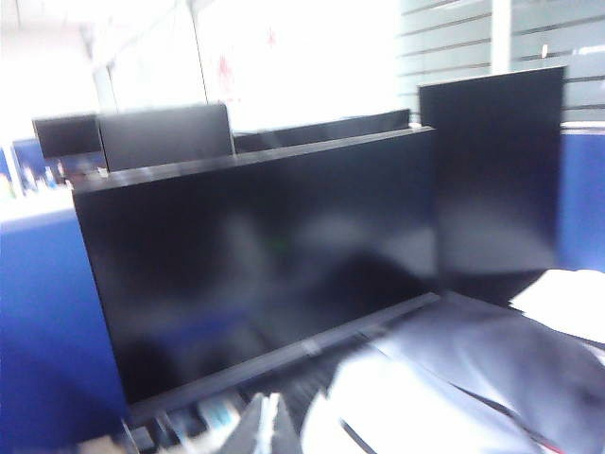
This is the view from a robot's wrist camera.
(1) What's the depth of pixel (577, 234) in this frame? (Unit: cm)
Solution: 100.9 cm
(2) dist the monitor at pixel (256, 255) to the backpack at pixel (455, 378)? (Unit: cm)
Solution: 36.9 cm
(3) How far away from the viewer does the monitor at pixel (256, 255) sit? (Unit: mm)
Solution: 669 mm
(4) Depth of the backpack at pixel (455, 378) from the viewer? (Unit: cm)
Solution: 68.2 cm
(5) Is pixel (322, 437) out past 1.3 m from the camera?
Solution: No
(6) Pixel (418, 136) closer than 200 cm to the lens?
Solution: Yes
